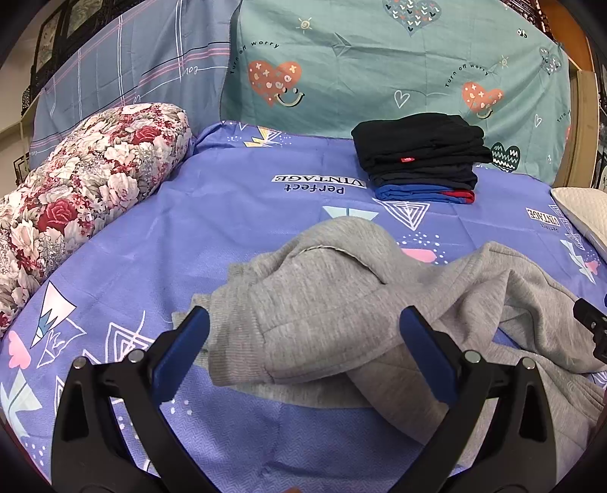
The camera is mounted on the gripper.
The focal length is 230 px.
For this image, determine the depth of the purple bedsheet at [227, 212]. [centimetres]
34.6cm.
